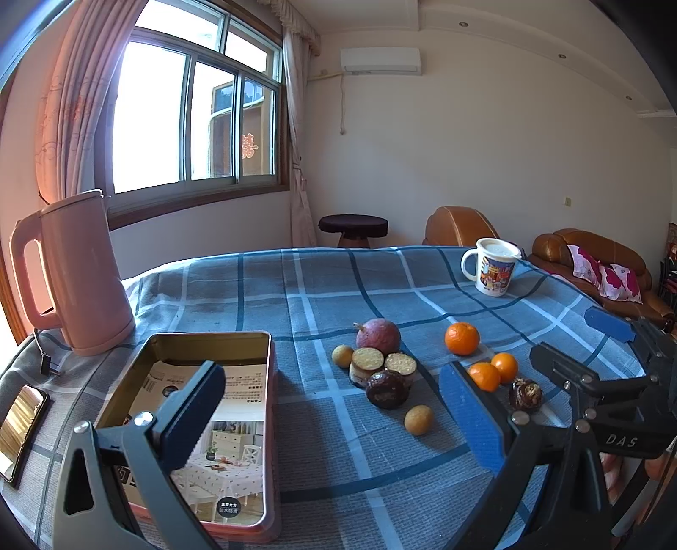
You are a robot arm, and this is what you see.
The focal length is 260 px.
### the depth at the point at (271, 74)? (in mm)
1769

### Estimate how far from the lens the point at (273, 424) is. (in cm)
18.4

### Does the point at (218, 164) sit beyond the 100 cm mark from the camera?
Yes

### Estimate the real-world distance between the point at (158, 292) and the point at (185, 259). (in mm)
1032

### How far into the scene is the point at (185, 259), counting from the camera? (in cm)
127.2

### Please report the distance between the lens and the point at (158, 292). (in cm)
38.8

